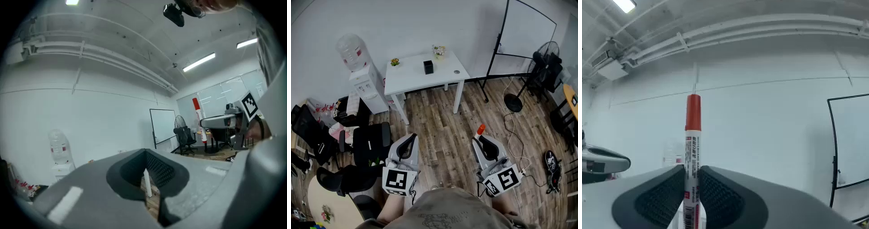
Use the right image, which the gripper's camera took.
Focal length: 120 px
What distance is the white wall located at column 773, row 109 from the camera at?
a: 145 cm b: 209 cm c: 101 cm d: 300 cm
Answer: a: 145 cm
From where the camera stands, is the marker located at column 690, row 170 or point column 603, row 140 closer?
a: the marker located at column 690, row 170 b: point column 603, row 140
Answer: a: the marker located at column 690, row 170
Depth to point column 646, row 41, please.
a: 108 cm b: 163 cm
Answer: b: 163 cm
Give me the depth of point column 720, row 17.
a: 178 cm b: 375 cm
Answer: a: 178 cm
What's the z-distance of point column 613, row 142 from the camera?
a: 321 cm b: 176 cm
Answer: b: 176 cm
